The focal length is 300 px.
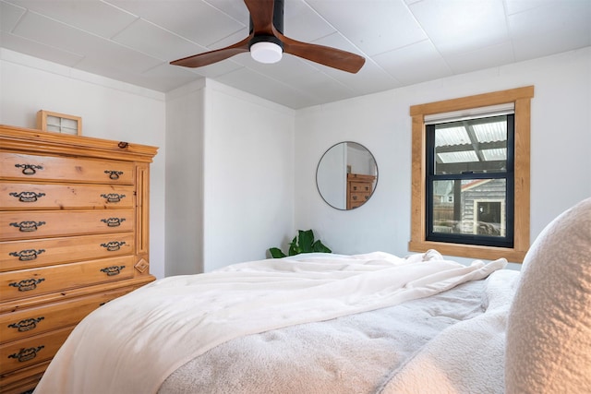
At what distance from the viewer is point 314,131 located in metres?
3.81

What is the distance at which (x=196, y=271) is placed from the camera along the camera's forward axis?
296 centimetres

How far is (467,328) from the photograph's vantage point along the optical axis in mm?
788

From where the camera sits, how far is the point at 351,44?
227 cm

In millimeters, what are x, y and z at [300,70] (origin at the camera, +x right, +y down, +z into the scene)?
(47, -1174, 2740)

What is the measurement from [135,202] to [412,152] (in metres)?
2.66

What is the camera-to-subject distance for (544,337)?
1.52ft

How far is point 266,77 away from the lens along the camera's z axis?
9.53 ft

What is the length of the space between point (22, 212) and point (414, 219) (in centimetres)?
318

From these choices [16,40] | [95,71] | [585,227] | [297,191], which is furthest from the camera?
[297,191]

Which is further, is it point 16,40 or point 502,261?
point 16,40

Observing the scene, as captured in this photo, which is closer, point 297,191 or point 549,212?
point 549,212

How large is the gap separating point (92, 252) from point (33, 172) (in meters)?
0.67

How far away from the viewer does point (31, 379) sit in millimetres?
1958

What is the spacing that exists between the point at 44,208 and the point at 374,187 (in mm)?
2887

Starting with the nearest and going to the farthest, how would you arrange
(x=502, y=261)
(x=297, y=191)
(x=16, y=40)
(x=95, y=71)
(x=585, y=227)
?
(x=585, y=227) → (x=502, y=261) → (x=16, y=40) → (x=95, y=71) → (x=297, y=191)

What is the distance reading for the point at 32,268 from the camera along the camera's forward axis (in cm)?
195

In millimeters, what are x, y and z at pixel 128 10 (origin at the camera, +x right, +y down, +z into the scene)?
(-1056, -1181, 1870)

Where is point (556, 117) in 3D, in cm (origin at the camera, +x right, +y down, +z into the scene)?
(211, -64, 239)

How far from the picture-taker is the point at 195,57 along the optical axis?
6.36 ft

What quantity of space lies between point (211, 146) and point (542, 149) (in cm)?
293

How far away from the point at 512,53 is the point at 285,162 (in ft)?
8.25

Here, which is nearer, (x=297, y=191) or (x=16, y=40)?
(x=16, y=40)
